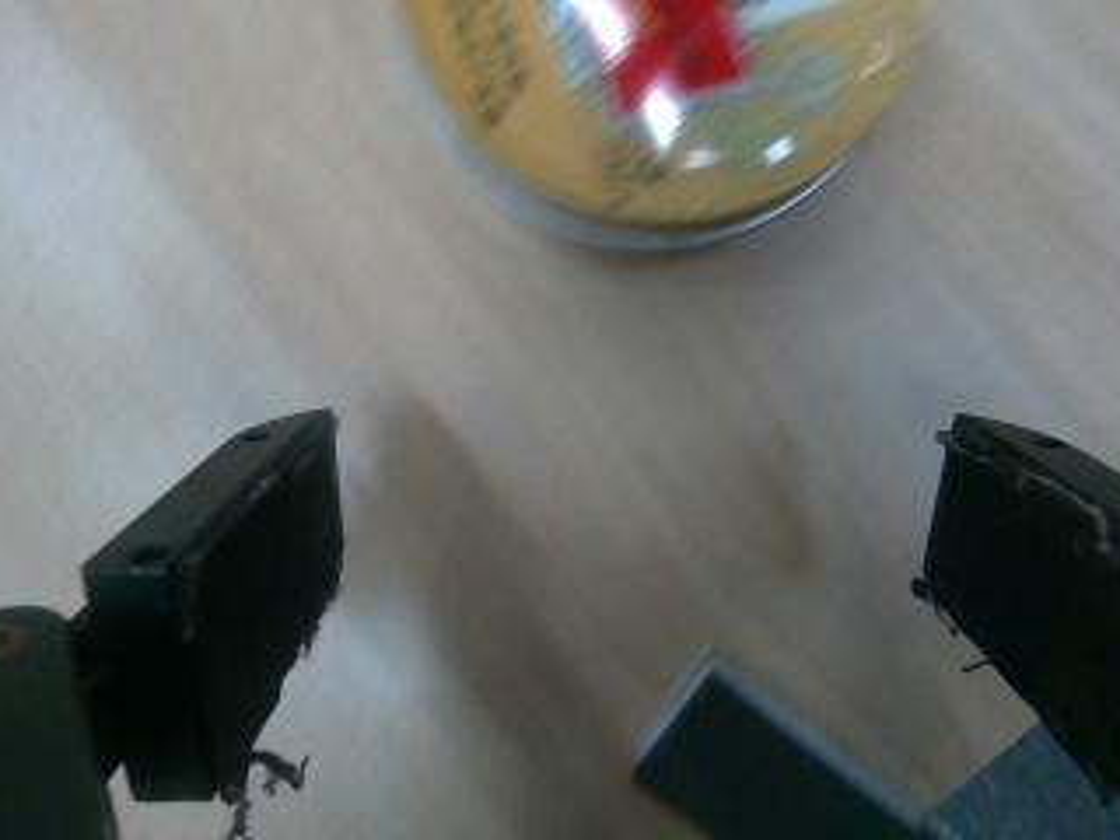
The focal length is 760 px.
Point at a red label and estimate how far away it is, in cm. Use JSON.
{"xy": [666, 43], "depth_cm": 9.8}
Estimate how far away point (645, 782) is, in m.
0.119
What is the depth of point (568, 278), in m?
0.120
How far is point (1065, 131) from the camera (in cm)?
12.3
